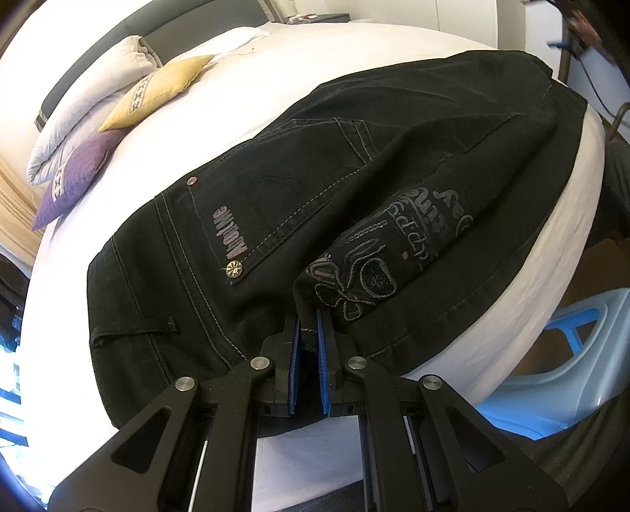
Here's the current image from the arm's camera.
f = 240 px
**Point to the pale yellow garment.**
Not in this picture

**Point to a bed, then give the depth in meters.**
column 252, row 99, 0.363 metres

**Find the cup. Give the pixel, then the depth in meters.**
Cup not found

